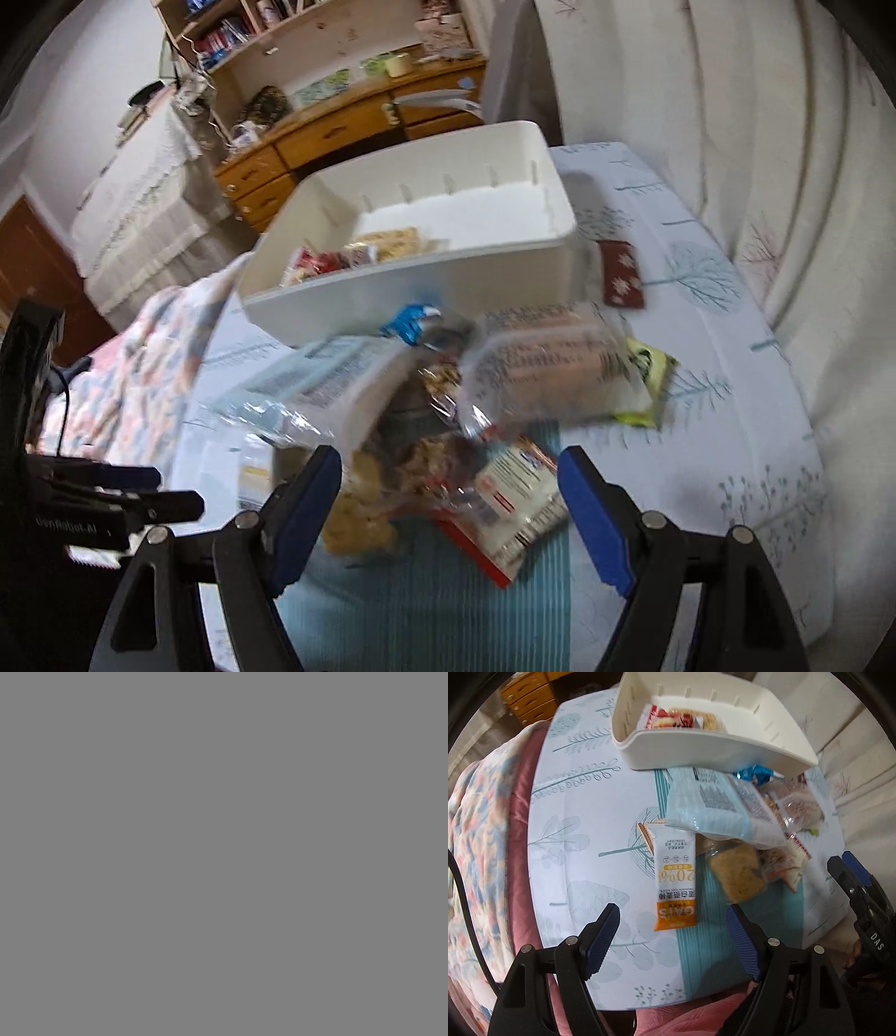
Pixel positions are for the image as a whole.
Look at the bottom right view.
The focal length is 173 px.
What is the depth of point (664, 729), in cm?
14.1
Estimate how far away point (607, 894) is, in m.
0.20
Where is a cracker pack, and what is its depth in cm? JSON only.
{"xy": [736, 874], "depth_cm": 19.4}
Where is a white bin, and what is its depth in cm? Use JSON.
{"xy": [717, 748], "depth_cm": 17.1}
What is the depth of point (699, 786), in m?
0.17
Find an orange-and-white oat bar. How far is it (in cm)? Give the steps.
Location: (675, 879)
Endpoints: (655, 876), (695, 872)
Apparent size = sqrt((695 - 655)^2 + (876 - 872)^2) = 40 px
True size ≈ 4.2 cm
Distance from the camera = focal length * true size / apparent size = 173 * 4.2 / 40 = 18.2 cm
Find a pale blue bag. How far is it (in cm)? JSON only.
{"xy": [722, 807], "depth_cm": 14.2}
